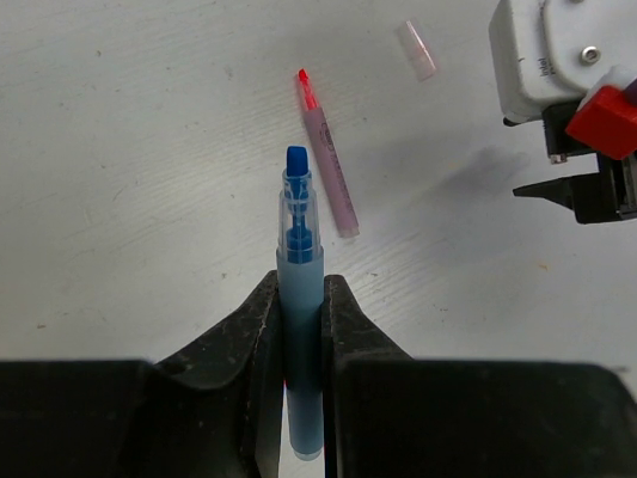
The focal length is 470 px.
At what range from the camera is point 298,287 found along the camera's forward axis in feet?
0.355

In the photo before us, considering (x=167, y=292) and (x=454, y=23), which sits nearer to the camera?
(x=167, y=292)

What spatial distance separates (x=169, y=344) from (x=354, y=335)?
7.53 inches

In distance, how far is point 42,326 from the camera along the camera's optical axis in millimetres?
239

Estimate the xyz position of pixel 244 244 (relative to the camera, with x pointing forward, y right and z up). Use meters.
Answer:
(0.273, -0.043, -0.003)

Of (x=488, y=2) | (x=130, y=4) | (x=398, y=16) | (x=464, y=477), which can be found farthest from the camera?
(x=488, y=2)

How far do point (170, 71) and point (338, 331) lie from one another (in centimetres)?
21.9

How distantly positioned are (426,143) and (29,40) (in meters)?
0.237

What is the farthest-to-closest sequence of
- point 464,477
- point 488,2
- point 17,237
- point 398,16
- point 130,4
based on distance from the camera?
1. point 488,2
2. point 398,16
3. point 130,4
4. point 17,237
5. point 464,477

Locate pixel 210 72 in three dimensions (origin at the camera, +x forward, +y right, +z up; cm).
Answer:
(27.0, -6.2, 9.6)

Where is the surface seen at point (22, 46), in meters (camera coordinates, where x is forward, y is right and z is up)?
(0.239, -0.152, 0.099)

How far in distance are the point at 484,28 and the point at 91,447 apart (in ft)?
1.214

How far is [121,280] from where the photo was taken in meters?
0.251

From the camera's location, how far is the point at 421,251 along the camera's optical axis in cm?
31.1

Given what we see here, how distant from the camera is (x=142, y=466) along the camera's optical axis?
1.63 inches

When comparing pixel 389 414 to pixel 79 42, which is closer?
pixel 389 414

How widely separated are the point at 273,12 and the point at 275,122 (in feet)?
0.223

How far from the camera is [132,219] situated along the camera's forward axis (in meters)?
0.254

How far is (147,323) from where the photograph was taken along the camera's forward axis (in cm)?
25.5

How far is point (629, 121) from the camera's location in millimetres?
123

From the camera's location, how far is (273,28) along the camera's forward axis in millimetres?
282

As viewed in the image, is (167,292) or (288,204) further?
(167,292)

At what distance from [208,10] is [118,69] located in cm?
6.3
